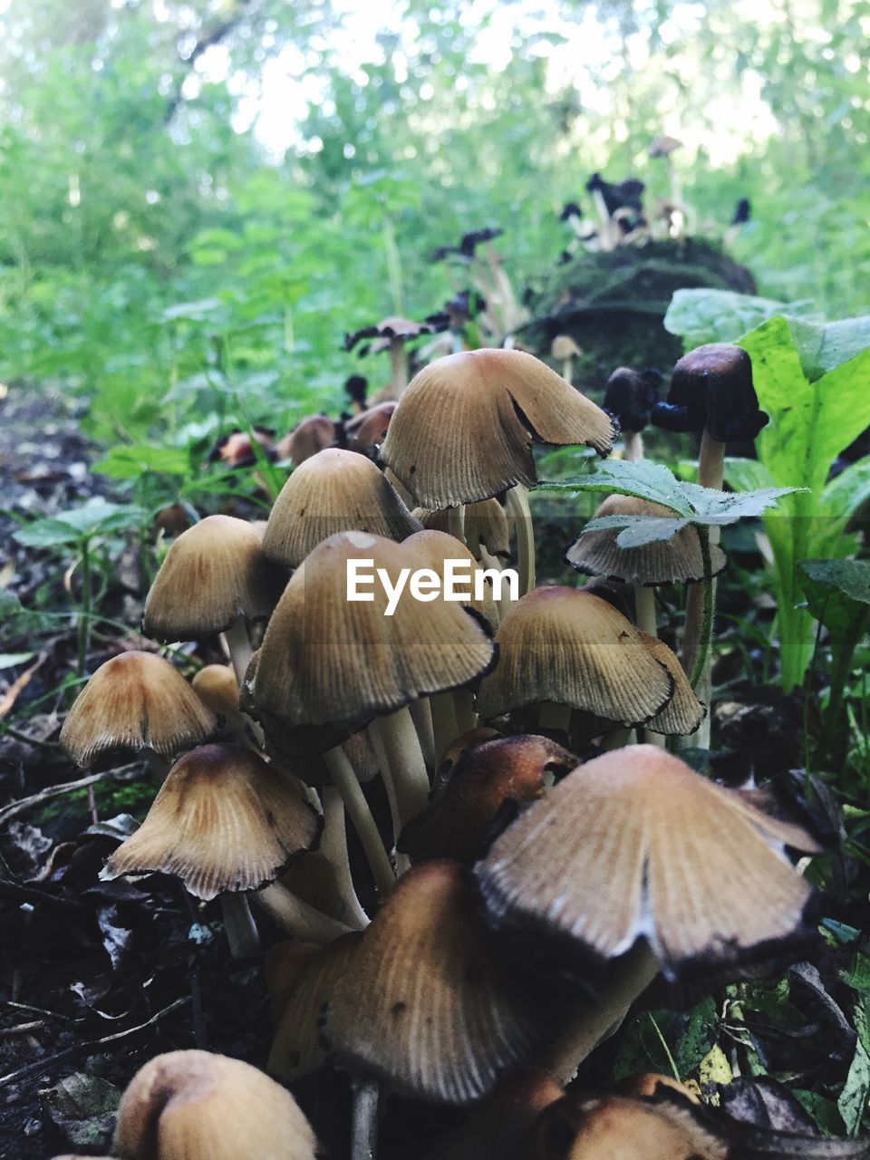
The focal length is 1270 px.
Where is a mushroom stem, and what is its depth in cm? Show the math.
Position in the image: (703, 593)
Endpoints: (696, 744), (705, 428)
Span in pixels = √((705 - 696)² + (744 - 428)²) = 316 px
Actual span ≈ 7.5 cm
Distance = focal length × actual span / span in pixels = 1270 × 7.5 / 316 = 30.1 cm
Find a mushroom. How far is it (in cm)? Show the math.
Position in the image: (718, 419)
Endpoints: (700, 742), (715, 343)
Span in pixels = √((715 - 700)² + (742 - 343)²) = 399 px
Actual span ≈ 9.0 cm
Distance = focal length × actual span / span in pixels = 1270 × 9.0 / 399 = 28.6 cm
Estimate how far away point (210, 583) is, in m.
0.280
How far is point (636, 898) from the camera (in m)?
0.198
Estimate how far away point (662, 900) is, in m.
0.197
